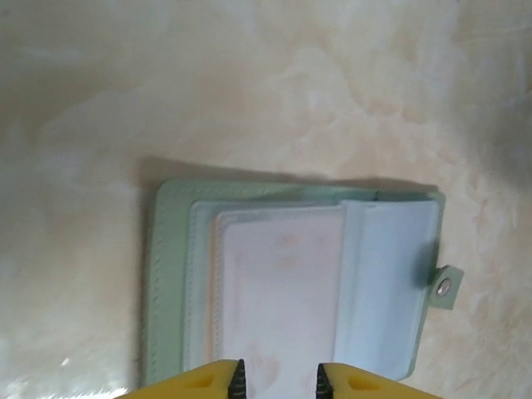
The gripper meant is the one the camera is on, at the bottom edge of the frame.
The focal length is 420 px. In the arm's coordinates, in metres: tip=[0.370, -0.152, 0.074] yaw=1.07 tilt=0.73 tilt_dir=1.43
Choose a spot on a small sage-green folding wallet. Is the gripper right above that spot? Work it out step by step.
Small sage-green folding wallet: at (163, 348)
Where the gripper would land: (166, 301)
Offset right in the picture ~ -0.003 m
Offset up in the picture ~ -0.016 m
Picture right, in the arm's axes = (cos(yaw), sin(yaw)) = (cos(1.07), sin(1.07)) = (0.480, 0.877)
Picture up, in the arm's axes = (-sin(yaw), cos(yaw)) = (-0.877, 0.480)
Move = offset right * picture right + offset up * picture up = -0.003 * (0.480, 0.877) + (-0.016) * (-0.877, 0.480) = (0.013, -0.010) m
New position = tip + move = (0.370, -0.152) + (0.013, -0.010) = (0.383, -0.162) m
Length of the move = sqrt(0.013**2 + (-0.010)**2) = 0.016 m
Lined up (within 0.02 m)? 0.016 < 0.02, so yes
